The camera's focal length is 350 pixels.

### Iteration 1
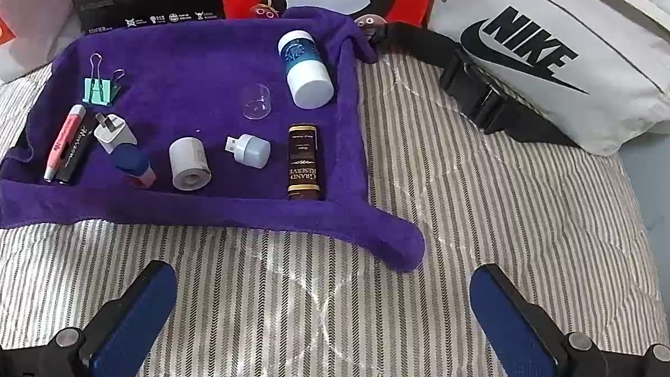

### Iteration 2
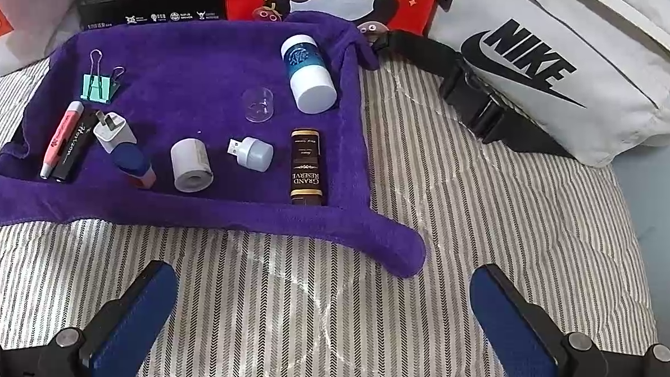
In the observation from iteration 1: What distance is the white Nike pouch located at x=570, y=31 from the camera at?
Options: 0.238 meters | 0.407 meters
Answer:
0.238 meters
